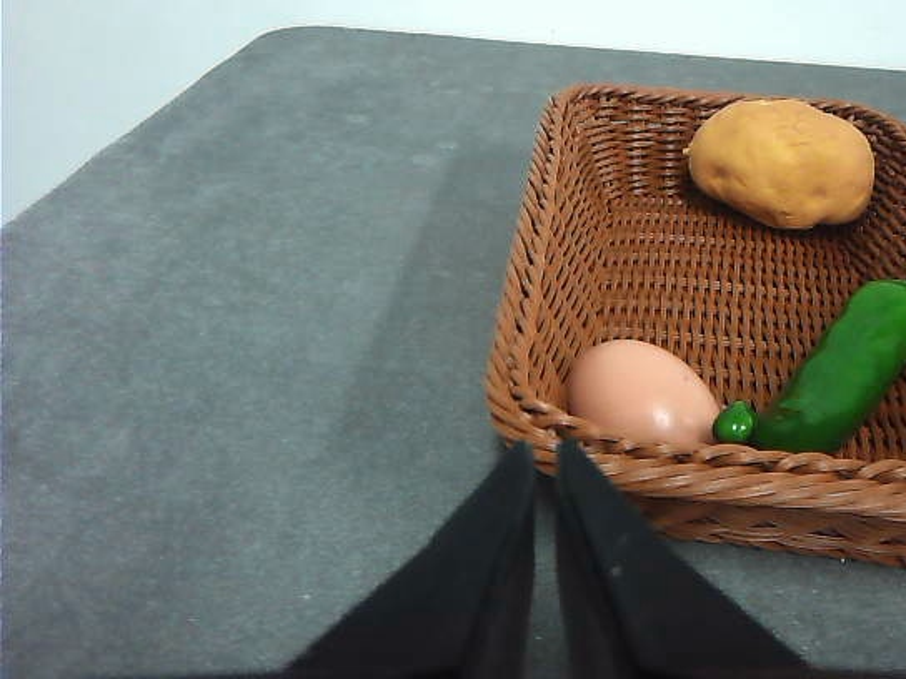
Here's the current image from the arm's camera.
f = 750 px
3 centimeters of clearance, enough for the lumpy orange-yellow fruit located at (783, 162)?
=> Nope.
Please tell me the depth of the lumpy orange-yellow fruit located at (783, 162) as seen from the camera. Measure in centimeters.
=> Estimated at 37.1 centimeters.
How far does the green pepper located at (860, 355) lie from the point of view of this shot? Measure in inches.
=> 10.9 inches, roughly.
